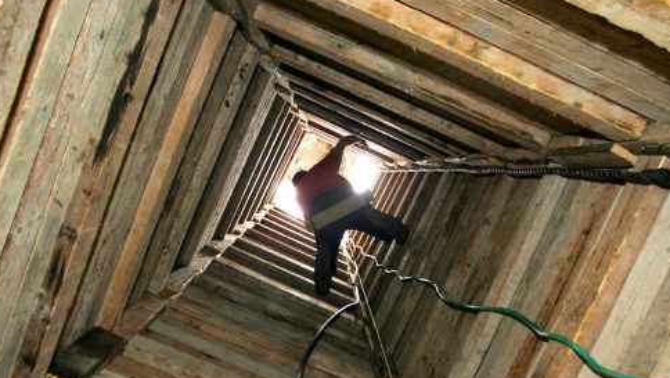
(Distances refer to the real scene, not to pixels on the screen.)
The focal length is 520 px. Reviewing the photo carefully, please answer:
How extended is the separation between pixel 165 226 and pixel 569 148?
10.0ft

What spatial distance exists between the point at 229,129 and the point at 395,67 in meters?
1.97

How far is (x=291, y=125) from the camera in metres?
11.0

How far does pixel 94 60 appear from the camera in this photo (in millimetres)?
2126

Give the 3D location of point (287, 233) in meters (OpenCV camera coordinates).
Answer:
(-1.11, 1.02, 11.88)

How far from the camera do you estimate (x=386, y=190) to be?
11.2 m

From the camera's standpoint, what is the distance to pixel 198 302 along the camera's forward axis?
16.7ft

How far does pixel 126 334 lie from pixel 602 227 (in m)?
3.27

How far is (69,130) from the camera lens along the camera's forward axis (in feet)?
7.10

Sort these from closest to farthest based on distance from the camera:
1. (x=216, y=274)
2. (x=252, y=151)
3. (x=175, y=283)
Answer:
(x=175, y=283), (x=216, y=274), (x=252, y=151)

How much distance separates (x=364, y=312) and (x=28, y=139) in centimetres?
560

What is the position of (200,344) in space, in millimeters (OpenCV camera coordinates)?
(-1138, 1304, 4289)

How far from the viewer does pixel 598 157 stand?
2.95 m

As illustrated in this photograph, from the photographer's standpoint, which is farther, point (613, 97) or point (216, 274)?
point (216, 274)

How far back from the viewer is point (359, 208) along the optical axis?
7387 millimetres

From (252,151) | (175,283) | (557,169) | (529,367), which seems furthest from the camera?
(252,151)

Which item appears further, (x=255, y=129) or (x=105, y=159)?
(x=255, y=129)

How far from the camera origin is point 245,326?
16.5 ft

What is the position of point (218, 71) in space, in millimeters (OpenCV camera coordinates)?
(-938, -940, 4089)

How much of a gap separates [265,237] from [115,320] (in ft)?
20.6

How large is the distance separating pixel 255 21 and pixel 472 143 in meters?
2.28

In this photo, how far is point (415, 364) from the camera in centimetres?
460
